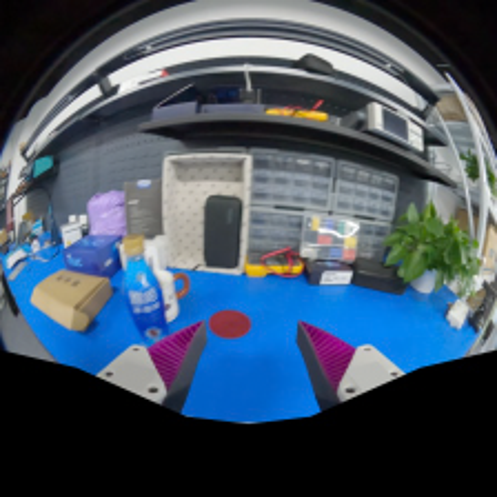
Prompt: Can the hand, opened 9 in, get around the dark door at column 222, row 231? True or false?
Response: true

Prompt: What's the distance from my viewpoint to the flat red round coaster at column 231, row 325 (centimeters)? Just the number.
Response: 38.3

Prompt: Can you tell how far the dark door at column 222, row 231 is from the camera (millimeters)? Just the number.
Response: 543

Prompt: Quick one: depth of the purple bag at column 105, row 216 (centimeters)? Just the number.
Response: 55.6

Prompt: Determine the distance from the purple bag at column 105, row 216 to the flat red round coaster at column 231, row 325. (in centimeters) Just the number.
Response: 58.9

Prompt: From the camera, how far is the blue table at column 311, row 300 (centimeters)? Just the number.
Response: 48.1

